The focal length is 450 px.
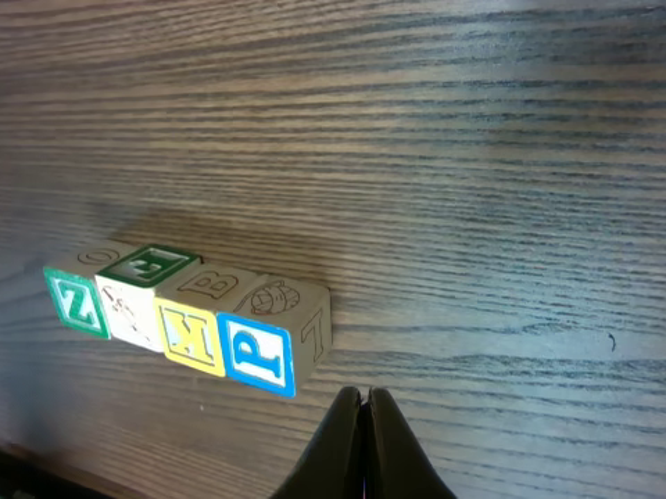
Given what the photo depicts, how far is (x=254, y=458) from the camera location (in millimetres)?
244

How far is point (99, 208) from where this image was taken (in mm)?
212

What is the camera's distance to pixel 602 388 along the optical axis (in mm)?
140

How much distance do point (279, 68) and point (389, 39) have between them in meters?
0.038

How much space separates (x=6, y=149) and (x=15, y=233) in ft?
0.167

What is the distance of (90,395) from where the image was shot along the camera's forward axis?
294 mm

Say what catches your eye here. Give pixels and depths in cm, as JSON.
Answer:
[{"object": "cream block", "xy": [131, 316], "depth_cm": 18.3}, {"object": "yellow block", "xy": [188, 336], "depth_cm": 17.2}]

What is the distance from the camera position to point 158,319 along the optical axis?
17.5 centimetres

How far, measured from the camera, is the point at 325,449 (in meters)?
0.067

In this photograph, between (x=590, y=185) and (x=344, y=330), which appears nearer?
(x=590, y=185)

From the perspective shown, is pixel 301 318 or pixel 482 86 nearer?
pixel 482 86

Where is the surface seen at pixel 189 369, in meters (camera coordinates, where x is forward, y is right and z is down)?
(0.235, -0.073, 0.061)

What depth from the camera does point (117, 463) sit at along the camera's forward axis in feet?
1.050

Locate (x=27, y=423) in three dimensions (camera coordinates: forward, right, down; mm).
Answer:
(358, -233, 133)

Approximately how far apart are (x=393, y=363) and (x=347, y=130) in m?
0.090

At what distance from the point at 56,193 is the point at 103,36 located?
0.087 meters

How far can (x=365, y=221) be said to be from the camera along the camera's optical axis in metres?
0.153

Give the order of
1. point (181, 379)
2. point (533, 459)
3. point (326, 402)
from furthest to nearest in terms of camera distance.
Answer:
point (181, 379) > point (326, 402) > point (533, 459)
